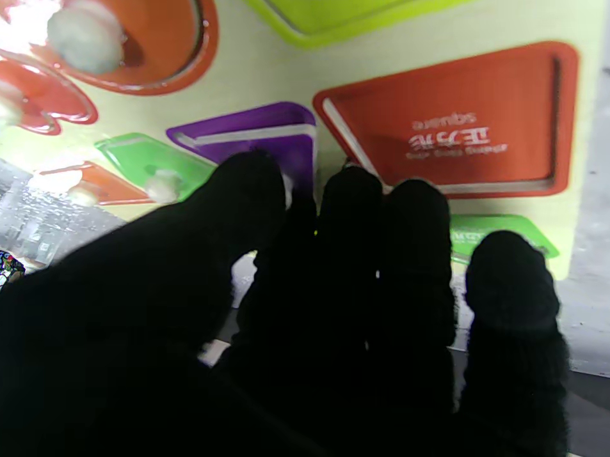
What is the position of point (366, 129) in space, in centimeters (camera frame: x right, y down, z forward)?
(1.5, -2.5, 8.9)

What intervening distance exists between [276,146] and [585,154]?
7.6 centimetres

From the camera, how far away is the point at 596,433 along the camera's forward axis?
0.35m

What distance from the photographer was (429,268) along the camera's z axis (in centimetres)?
9.5

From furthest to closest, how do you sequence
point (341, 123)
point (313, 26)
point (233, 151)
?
point (233, 151) > point (341, 123) > point (313, 26)

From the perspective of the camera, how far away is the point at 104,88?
0.10m

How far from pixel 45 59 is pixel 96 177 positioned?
3.10 inches

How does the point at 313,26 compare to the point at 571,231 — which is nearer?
the point at 313,26

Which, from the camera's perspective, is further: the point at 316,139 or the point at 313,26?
the point at 316,139

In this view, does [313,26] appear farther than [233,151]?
No

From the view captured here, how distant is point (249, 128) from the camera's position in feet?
0.32

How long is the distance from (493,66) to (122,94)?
0.09m

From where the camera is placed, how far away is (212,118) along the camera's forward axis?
0.10m

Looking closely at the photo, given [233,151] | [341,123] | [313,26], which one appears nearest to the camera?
[313,26]

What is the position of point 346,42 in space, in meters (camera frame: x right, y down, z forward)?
(0.008, -0.036, 0.067)

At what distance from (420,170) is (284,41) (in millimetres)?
52

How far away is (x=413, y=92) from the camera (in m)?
0.07

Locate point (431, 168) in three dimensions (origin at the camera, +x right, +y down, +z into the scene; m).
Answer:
(0.035, -0.017, 0.098)

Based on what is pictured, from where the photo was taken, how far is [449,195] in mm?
108

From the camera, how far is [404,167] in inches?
3.95

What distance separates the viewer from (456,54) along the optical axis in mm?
65

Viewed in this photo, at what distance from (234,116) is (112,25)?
35 mm
